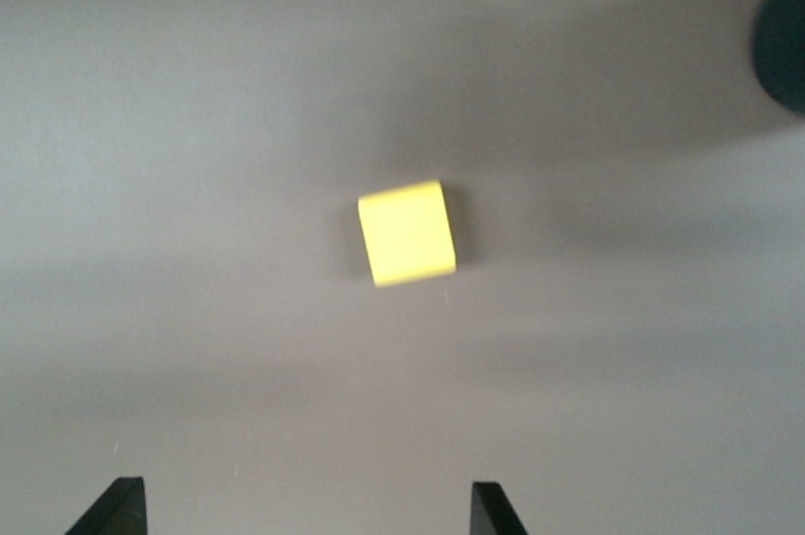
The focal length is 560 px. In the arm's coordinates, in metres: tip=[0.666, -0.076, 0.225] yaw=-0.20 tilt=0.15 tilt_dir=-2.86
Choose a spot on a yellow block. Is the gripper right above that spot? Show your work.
Yellow block: at (406, 219)
Where the gripper would land: (375, 318)
Error right in the image ≈ 0.022 m
Error up in the image ≈ 0.071 m
Image right, in the arm's axes = (cos(yaw), sin(yaw)) = (cos(-0.20), sin(-0.20)) = (0.980, -0.199)
Image up, in the arm's axes = (-sin(yaw), cos(yaw)) = (0.199, 0.980)
Move = error right × image right + error up × image up = 0.022 × (0.980, -0.199) + 0.071 × (0.199, 0.980) = (0.036, 0.065) m
Goal = tip + move = (0.666, -0.076) + (0.036, 0.065) = (0.702, -0.011) m
Length of the move = √(0.036² + 0.065²) = 0.074 m
Lined up (within 0.02 m)? 0.074 ≥ 0.02, so no
